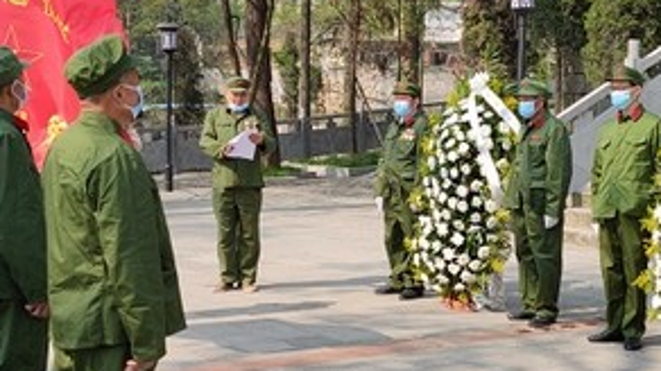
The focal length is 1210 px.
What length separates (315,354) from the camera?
8.18 m

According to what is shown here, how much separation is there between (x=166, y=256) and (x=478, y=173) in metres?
5.67

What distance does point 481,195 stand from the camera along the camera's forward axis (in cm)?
963

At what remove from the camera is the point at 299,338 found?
28.7 feet

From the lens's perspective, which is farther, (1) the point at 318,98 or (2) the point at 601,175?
(1) the point at 318,98

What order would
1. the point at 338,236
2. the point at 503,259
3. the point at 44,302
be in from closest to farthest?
the point at 44,302 < the point at 503,259 < the point at 338,236

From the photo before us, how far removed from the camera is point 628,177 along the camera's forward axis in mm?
8086

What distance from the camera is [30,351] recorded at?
5.14m

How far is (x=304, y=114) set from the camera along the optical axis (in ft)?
114

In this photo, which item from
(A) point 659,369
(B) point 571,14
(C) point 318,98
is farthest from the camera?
(C) point 318,98

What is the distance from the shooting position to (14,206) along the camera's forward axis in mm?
4958

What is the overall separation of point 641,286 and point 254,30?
19351 millimetres

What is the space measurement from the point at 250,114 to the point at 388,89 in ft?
130

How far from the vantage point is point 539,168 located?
8986 mm

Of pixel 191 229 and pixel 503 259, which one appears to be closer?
pixel 503 259

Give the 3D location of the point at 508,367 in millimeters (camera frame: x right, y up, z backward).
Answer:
(1137, -1166, -7692)

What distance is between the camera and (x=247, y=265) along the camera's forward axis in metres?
11.0

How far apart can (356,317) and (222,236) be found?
6.52 ft

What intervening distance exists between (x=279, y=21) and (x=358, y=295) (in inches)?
1499

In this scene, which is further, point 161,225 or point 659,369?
point 659,369

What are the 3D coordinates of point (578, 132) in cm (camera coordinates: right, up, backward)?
(316, 68, -1538)

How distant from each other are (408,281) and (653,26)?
9806 mm

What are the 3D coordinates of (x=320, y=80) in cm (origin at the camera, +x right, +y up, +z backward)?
(-37, 391, -4551)
